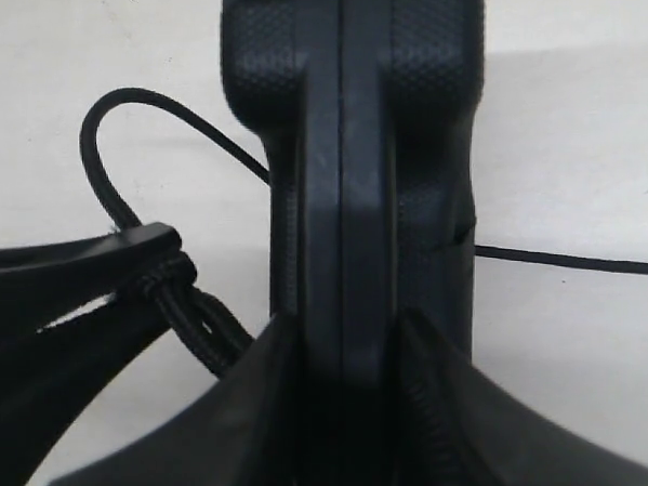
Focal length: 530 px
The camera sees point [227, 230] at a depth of 355 millimetres.
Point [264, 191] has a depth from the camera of 350 millimetres.
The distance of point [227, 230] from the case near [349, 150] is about 258 millimetres.
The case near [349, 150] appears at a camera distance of 106 millimetres.
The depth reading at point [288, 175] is 130 millimetres.
